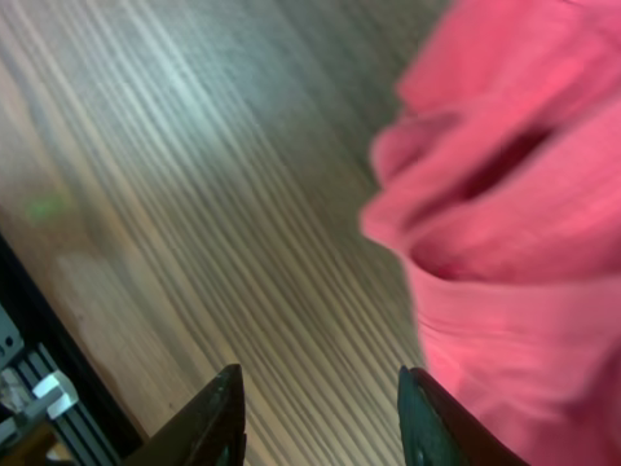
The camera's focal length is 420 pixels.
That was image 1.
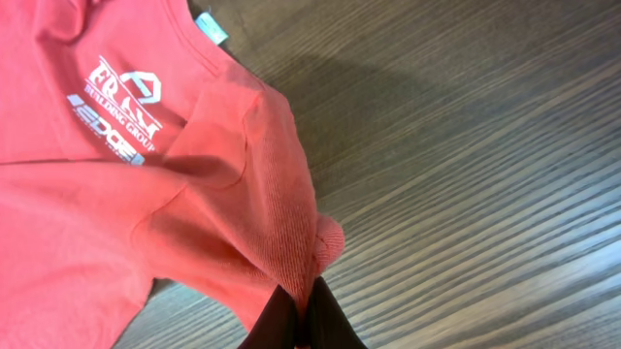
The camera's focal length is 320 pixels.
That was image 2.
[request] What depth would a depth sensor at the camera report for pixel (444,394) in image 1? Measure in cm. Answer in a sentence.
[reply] The distance between the lens and pixel (444,394) in image 1 is 7.6 cm.
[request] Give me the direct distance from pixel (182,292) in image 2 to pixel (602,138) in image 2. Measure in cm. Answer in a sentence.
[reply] Pixel (182,292) in image 2 and pixel (602,138) in image 2 are 36.5 cm apart.
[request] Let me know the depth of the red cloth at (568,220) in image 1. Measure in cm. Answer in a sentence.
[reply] The estimated depth of the red cloth at (568,220) in image 1 from the camera is 14.0 cm.
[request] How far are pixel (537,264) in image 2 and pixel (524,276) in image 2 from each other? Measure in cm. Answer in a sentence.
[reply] Pixel (524,276) in image 2 lies at a distance from pixel (537,264) in image 2 of about 1.3 cm.
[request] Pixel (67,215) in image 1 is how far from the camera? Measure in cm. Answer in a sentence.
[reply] Relative to the camera, pixel (67,215) in image 1 sits at a depth of 27.7 cm.
